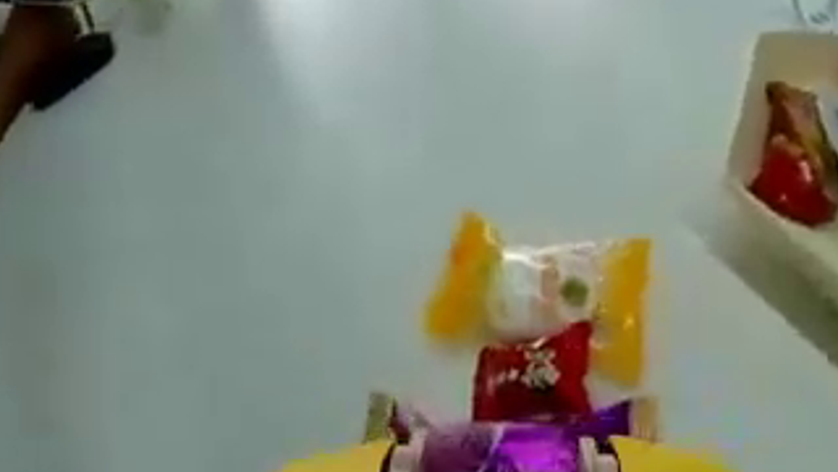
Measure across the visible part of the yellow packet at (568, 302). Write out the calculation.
Physical span ≈ 7.1 cm
Endpoints: (437, 283), (642, 313)
Span in pixels = √((642 − 437)² + (313 − 283)²) = 207 px
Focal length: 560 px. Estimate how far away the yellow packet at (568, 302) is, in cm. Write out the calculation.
Depth = focal length × physical span / span in pixels = 560 × 7.1 / 207 = 19.2 cm
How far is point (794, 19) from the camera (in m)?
0.325
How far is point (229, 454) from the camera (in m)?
0.160
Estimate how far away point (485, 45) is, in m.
0.326
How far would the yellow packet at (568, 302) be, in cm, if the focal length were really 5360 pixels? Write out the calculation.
Depth = focal length × physical span / span in pixels = 5360 × 7.1 / 207 = 183.8 cm
